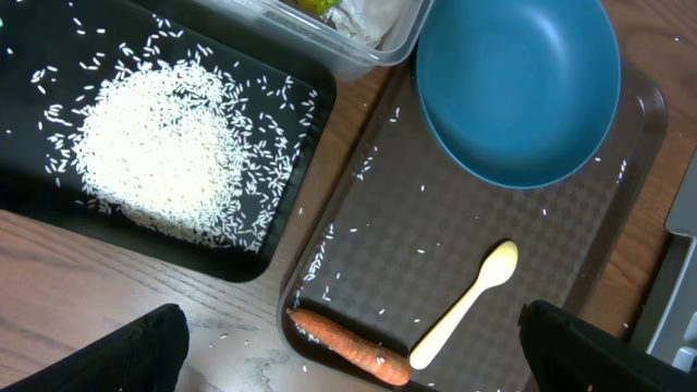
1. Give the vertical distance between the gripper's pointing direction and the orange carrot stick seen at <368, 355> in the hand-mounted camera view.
0.201 metres down
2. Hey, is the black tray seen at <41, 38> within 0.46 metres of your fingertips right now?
yes
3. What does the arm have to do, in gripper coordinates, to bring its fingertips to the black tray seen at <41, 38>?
0.239 metres left, 0.063 metres up, 0.226 metres forward
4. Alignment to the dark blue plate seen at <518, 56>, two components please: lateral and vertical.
0.170 metres right, 0.044 metres up
